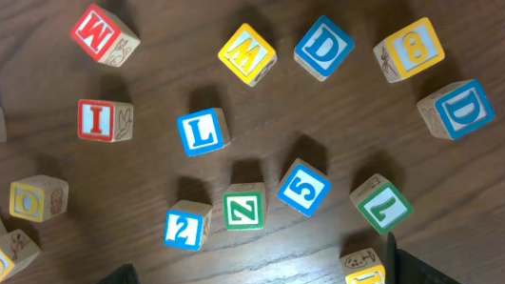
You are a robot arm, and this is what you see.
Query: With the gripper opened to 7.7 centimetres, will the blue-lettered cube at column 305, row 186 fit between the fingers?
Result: Yes
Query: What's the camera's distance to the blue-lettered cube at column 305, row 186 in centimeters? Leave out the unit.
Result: 22.5
